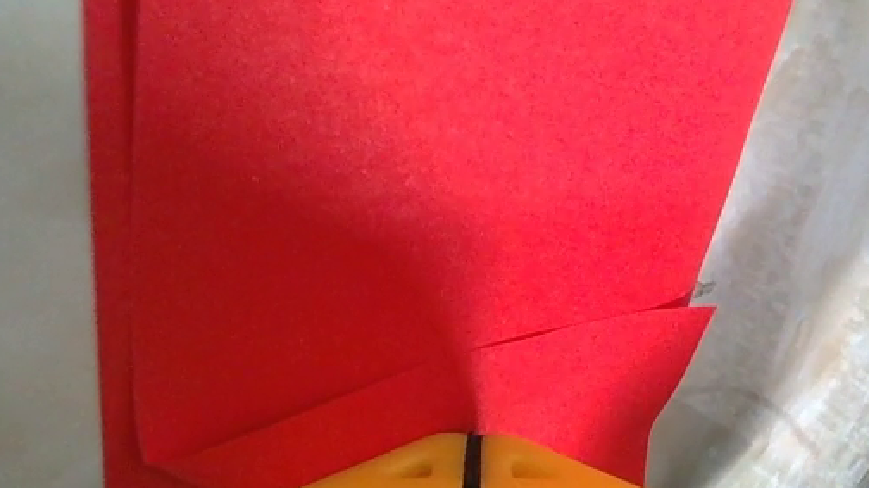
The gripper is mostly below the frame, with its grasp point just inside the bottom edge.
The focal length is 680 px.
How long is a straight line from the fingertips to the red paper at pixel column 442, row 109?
approx. 2in
